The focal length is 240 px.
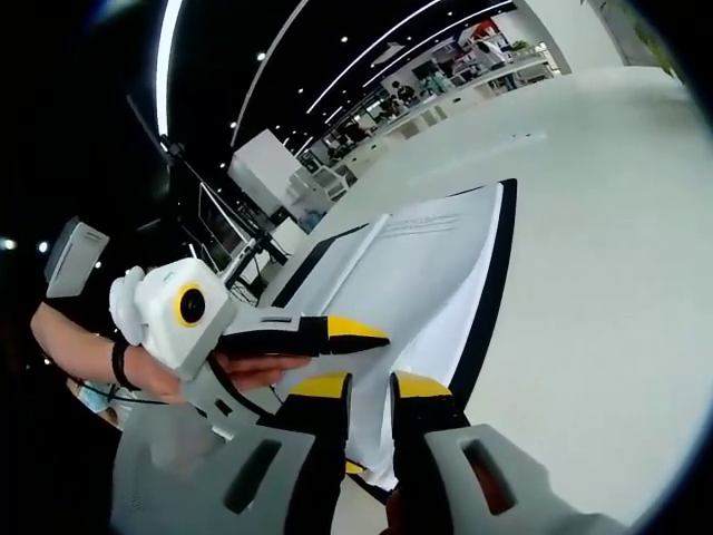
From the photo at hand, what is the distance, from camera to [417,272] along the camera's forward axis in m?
0.217

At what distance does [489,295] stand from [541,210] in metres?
0.102

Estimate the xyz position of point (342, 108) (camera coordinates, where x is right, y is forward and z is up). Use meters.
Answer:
(-0.557, 4.669, 3.962)

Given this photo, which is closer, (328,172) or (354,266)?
(354,266)

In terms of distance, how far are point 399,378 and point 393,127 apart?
2929 mm

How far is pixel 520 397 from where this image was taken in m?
0.091

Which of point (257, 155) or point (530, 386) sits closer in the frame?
point (530, 386)

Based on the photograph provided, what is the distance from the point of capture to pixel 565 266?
0.117 m

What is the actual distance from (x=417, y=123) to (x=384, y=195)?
2.918 meters

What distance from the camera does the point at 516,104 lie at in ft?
1.326

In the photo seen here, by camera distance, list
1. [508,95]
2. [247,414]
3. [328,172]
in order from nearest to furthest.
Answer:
[247,414] < [508,95] < [328,172]

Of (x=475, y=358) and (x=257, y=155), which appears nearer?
(x=475, y=358)

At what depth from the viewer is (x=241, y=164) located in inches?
152.58

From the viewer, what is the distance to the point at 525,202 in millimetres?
185

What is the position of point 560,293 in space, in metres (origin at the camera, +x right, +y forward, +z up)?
(0.122, 0.110, -0.013)

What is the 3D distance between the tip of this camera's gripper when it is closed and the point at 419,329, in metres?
0.057

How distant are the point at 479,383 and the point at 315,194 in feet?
12.880

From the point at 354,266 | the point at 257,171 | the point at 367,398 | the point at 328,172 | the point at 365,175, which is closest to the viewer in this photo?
the point at 367,398

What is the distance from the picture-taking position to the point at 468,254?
189 millimetres

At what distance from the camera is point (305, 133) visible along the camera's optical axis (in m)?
4.846

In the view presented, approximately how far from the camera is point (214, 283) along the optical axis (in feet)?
0.450

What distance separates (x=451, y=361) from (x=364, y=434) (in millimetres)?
71

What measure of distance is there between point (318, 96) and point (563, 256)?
603.4 cm

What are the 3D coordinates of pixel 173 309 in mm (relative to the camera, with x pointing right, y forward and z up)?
(-113, 103, -21)

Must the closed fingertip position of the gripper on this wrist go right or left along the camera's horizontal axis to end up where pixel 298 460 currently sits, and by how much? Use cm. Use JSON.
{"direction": "left", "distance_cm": 2.1}

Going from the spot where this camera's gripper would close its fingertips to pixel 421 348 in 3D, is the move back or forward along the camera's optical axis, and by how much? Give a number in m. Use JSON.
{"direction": "forward", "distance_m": 0.025}

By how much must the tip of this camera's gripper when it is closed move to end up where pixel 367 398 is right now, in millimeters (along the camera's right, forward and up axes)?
(-3, 20, -25)
